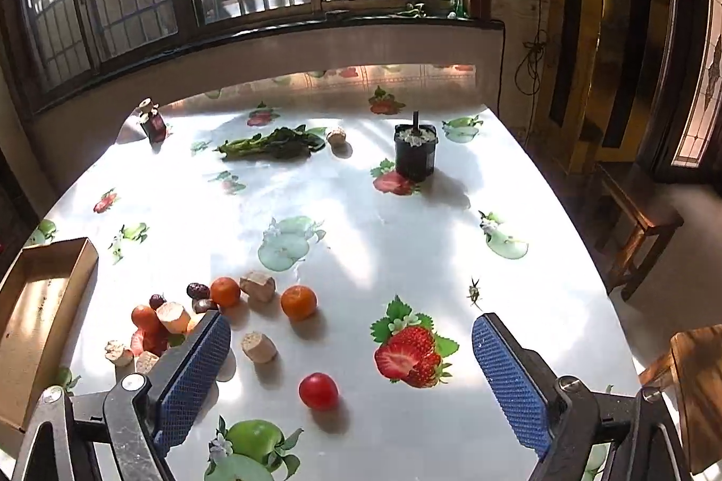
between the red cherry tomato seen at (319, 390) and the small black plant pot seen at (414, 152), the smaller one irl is the red cherry tomato.
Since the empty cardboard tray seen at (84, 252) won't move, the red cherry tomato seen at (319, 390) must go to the left in the image to meet it.
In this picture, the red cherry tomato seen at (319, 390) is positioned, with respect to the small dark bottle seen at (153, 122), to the right.
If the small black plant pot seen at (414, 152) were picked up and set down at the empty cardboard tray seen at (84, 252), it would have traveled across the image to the left.
